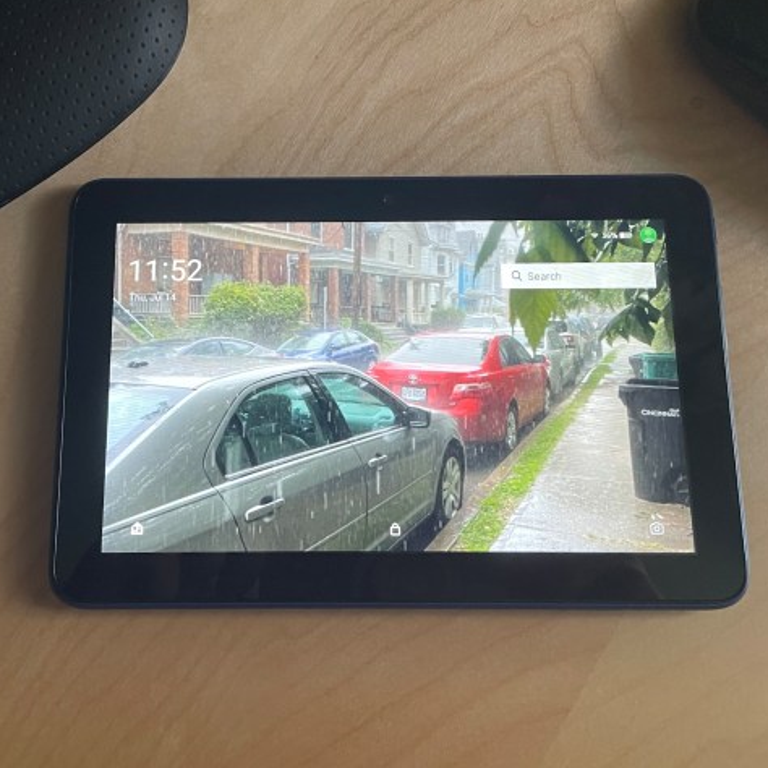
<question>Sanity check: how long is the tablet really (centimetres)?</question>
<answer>19.8 cm</answer>
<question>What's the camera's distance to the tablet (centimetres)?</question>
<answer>31.3 cm</answer>
